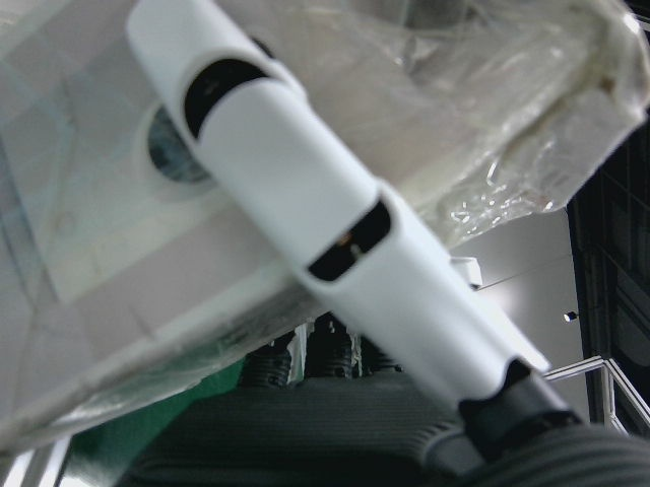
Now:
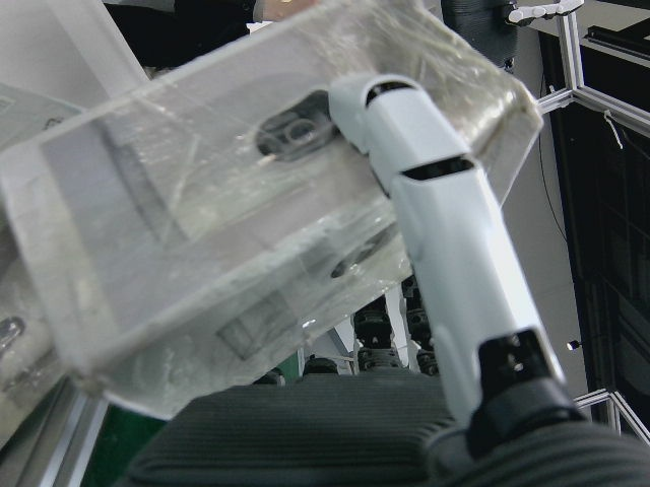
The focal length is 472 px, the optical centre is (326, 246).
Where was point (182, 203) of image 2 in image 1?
moved
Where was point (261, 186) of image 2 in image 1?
moved
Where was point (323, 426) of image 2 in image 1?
on the gripper
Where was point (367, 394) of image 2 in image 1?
on the gripper
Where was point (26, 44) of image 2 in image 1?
out of view
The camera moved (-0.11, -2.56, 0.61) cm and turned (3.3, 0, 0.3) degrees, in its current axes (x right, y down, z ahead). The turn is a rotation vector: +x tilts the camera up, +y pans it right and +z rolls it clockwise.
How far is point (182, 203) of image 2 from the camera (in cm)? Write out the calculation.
In image 1: it moved, so can't triangulate
Depth by eye ~ 11.6 cm
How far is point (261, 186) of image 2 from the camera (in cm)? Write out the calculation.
In image 1: it moved, so can't triangulate
Depth by eye ~ 11.6 cm
